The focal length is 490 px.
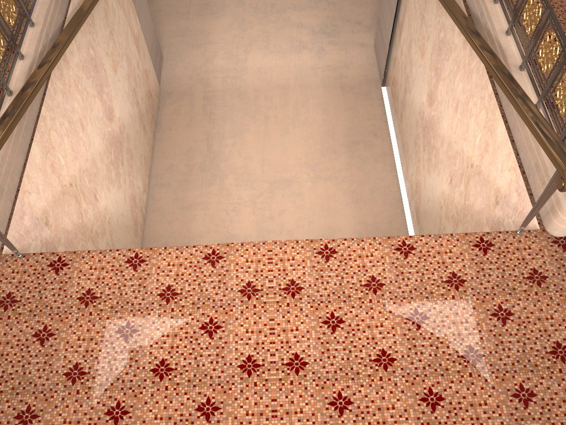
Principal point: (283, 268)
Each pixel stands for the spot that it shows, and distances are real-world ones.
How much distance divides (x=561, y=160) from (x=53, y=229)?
4057 millimetres

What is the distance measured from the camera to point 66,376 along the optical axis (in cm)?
316

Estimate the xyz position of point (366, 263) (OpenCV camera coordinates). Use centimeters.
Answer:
(60, -4, 349)

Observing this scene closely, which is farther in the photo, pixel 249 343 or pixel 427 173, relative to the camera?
pixel 427 173

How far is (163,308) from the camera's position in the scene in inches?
133

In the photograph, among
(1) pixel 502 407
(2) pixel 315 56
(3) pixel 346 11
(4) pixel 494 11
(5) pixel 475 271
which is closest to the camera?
(1) pixel 502 407

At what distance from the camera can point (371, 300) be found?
11.0 ft

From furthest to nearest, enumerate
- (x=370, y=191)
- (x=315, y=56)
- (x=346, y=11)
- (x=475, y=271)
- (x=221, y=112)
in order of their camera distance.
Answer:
1. (x=346, y=11)
2. (x=315, y=56)
3. (x=221, y=112)
4. (x=370, y=191)
5. (x=475, y=271)

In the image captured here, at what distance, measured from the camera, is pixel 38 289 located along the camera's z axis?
3.47 meters

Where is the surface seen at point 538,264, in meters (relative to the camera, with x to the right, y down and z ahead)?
(1.80, -0.03, 3.44)

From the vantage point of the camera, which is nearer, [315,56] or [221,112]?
[221,112]

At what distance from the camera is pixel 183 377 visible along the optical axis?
3133 millimetres

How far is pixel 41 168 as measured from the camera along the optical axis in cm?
427

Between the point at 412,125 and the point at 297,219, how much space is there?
2.10 meters

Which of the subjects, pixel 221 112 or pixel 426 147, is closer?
pixel 426 147

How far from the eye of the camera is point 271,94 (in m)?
8.50

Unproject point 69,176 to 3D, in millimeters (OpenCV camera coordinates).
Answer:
(-2109, -909, 4808)

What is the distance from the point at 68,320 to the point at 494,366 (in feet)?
9.33

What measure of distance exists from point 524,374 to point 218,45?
27.1 ft

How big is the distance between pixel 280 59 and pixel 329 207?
11.2 feet

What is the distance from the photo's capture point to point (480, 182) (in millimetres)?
4628

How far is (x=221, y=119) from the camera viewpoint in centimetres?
826

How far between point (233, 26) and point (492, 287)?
8084 millimetres
